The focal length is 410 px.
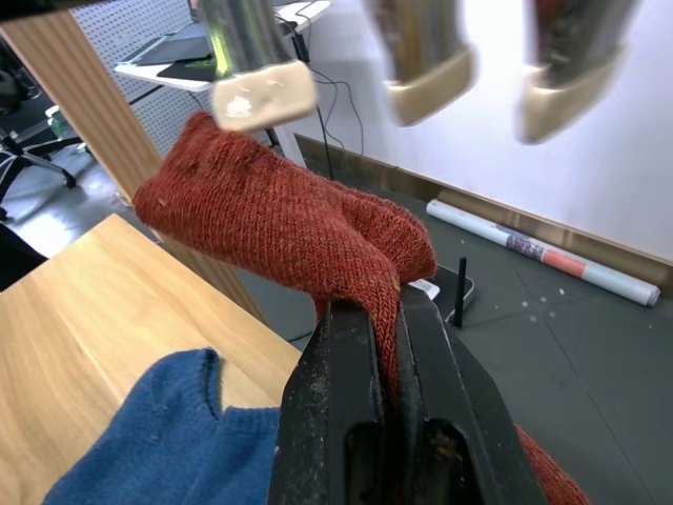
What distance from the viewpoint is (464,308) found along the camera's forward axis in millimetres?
1018

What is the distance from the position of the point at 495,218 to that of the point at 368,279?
116.0 centimetres

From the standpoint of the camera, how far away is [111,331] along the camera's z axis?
33.0cm

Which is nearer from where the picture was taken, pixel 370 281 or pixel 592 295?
pixel 370 281

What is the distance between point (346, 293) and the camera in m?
0.08

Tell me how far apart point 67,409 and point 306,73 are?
31.5 centimetres

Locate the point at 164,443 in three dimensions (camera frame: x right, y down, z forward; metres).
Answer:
(-0.102, 0.113, 0.239)

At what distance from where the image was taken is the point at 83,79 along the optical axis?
0.30 meters

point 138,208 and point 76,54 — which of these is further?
point 76,54

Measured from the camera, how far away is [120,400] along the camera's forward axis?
0.28 m

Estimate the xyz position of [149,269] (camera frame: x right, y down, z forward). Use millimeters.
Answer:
(-170, 16, 367)

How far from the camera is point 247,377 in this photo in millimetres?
261

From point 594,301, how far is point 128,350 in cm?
99.6

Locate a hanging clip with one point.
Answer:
[262, 93]

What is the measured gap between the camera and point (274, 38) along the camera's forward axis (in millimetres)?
89

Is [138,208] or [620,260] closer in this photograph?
[138,208]

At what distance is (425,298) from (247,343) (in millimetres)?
221

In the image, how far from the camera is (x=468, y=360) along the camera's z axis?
6.8 centimetres
